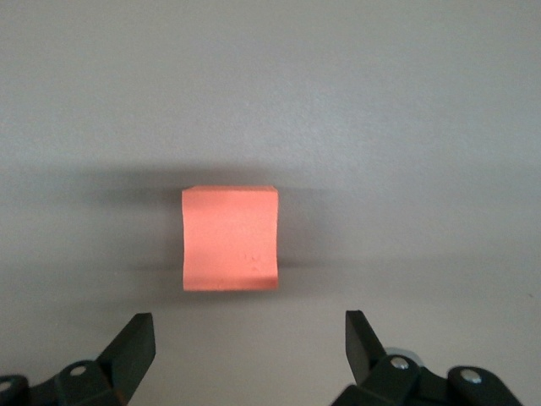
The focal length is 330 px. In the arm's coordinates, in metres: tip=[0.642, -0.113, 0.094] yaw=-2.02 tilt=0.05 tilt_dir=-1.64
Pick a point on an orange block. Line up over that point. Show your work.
Orange block: pixel (230, 220)
Where the gripper would land: (251, 286)
Error right in the image ≈ -0.013 m
Error up in the image ≈ 0.045 m
Image right, in the arm's axes = (cos(yaw), sin(yaw)) = (cos(-2.02), sin(-2.02)) = (-0.434, -0.901)
Image up, in the arm's axes = (-sin(yaw), cos(yaw)) = (0.901, -0.434)
Move = error right × image right + error up × image up = -0.013 × (-0.434, -0.901) + 0.045 × (0.901, -0.434) = (0.046, -0.008) m
Target = tip + move = (0.642, -0.113) + (0.046, -0.008) = (0.688, -0.121) m
Distance to move = √(0.046² + (-0.008)²) = 0.047 m
Lined up already (within 0.02 m)? 0.047 ≥ 0.02, so no
